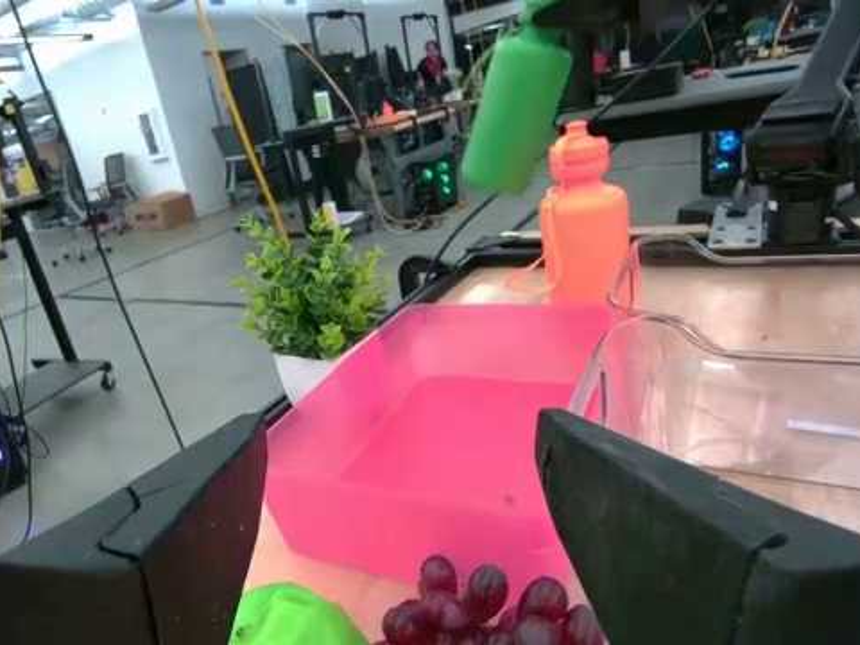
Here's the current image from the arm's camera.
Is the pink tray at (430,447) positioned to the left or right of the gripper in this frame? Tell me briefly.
Right, judging by the image.
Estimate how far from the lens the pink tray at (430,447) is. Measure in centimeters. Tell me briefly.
Around 43.1 cm.
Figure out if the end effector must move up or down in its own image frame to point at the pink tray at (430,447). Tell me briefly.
Down, toward the pink tray at (430,447).
